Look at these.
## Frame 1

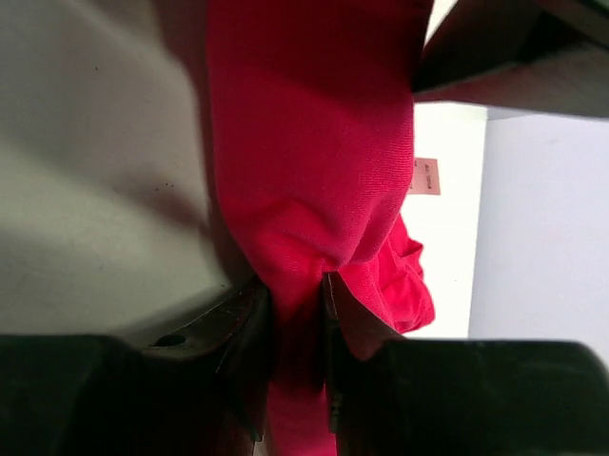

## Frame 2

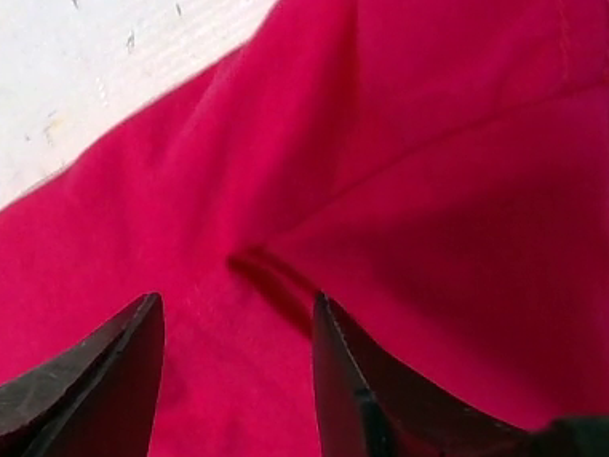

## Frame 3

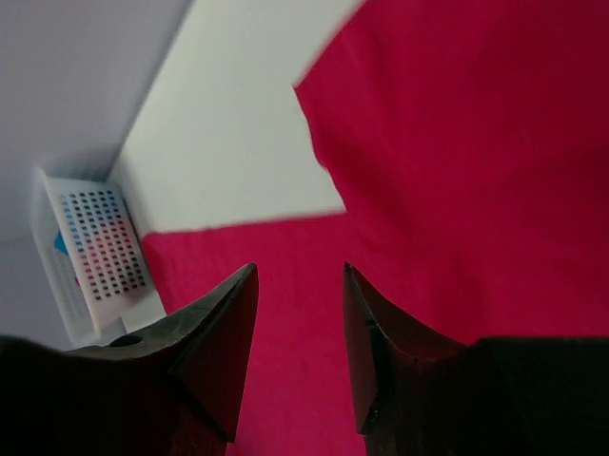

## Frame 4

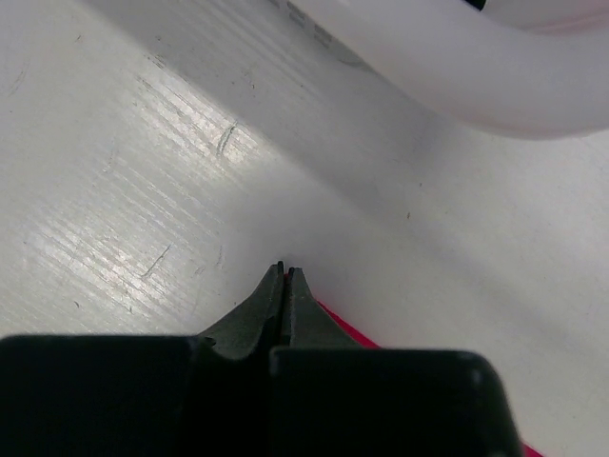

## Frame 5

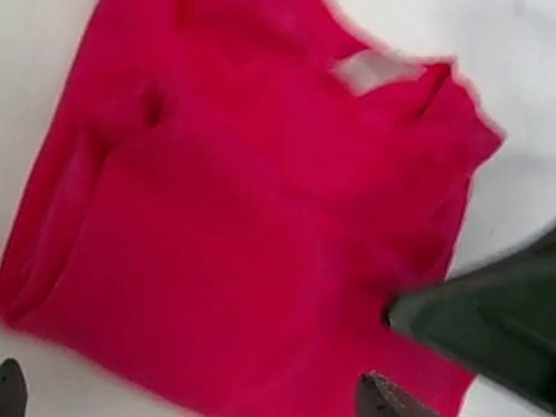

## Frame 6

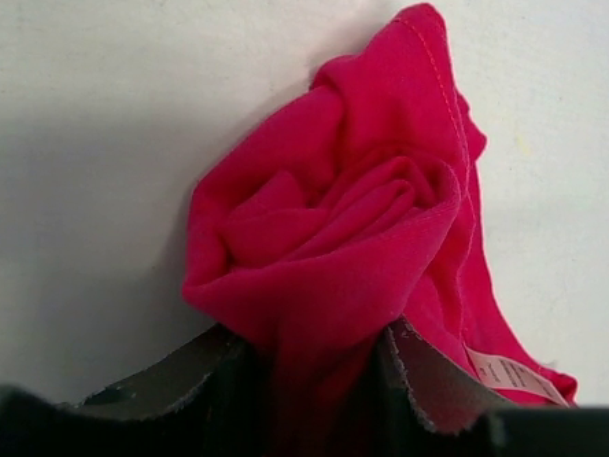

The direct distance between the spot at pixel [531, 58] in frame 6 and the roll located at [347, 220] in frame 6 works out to one hundred sixty millimetres.
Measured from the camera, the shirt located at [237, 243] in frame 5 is two hundred eighty-five millimetres away.
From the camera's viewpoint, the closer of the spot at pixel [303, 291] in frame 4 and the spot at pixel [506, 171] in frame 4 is the spot at pixel [303, 291] in frame 4.
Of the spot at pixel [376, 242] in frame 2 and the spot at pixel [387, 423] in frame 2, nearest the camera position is the spot at pixel [387, 423] in frame 2.
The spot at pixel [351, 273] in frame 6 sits one hundred twenty-two millimetres from the camera.
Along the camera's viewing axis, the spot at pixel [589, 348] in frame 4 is one hundred seventy-eight millimetres out.
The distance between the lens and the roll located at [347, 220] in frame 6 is one hundred thirty-eight millimetres.
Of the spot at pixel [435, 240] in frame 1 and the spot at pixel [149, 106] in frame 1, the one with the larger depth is the spot at pixel [435, 240] in frame 1.
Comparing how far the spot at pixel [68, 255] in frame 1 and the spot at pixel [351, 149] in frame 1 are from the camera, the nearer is the spot at pixel [68, 255] in frame 1.
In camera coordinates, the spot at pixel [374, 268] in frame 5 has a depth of three hundred fifty-five millimetres.
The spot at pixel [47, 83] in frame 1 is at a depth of seventy-nine millimetres.
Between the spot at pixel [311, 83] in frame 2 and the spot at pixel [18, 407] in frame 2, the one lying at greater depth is the spot at pixel [311, 83] in frame 2.
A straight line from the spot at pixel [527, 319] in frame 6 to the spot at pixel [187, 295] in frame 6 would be one hundred ninety-five millimetres long.
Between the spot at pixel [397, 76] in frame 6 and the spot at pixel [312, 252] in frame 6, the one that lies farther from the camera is the spot at pixel [397, 76] in frame 6.
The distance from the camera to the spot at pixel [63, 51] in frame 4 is one hundred thirty-five millimetres.
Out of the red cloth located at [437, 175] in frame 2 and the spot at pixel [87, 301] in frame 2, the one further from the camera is the spot at pixel [87, 301] in frame 2.
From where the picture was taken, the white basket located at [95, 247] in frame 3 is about five hundred forty millimetres away.
